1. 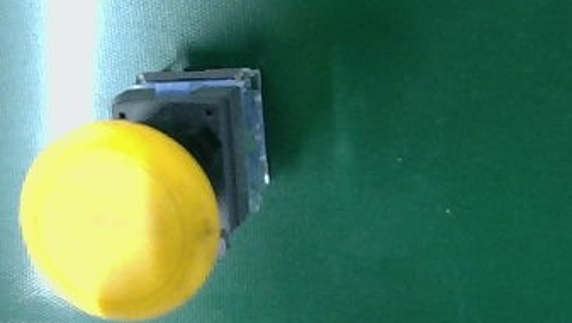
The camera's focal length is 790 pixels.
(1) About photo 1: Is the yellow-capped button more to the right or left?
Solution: left
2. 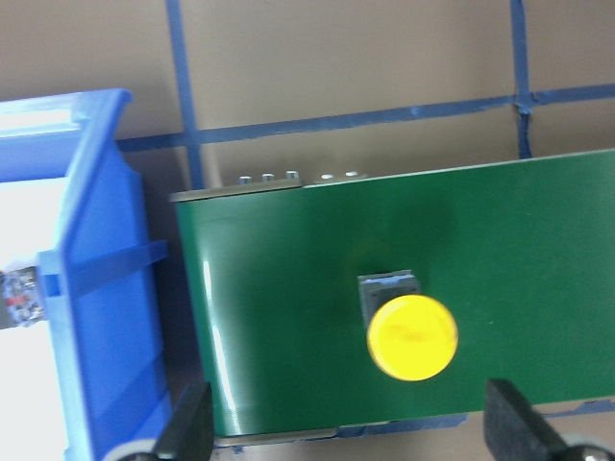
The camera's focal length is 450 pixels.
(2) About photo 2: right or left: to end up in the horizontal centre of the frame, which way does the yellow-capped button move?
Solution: left
